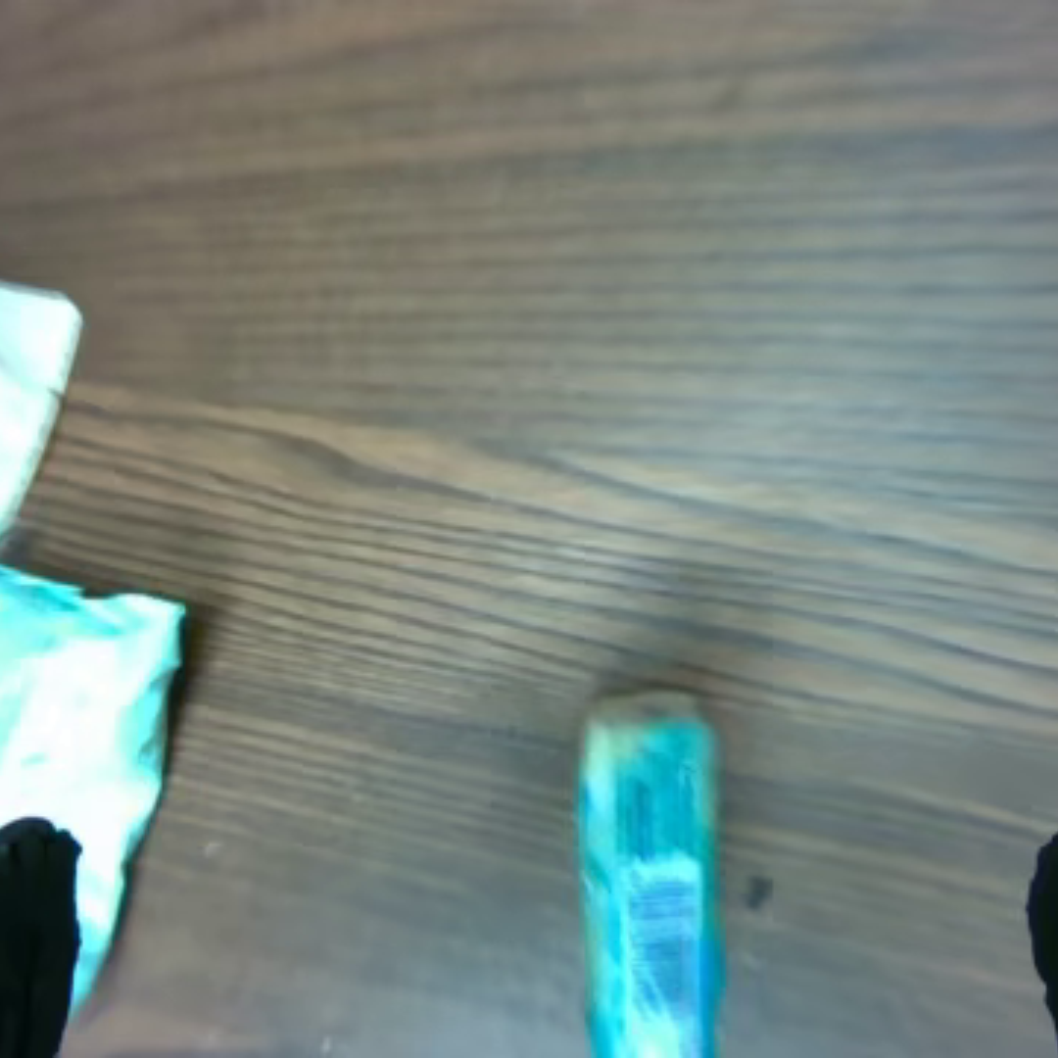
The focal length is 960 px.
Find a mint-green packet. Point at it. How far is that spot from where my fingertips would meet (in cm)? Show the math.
Where the fingertips would meet: pixel (575, 874), depth: about 9.5 cm
Mint-green packet: pixel (648, 762), depth: about 18.7 cm
Ahead = object depth - fingertip depth = 18.7 - 9.5 = 9.2 cm
Right of the fingertips: about 1.4 cm
Down from the fingertips: about 1.2 cm
Distance = sqrt(ahead^2 + right^2 + down^2) = sqrt(9.2^2 + 1.4^2 + 1.2^2) = 9.4 cm
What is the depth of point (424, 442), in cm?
25.4
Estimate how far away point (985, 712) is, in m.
0.227
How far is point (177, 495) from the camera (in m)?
0.264
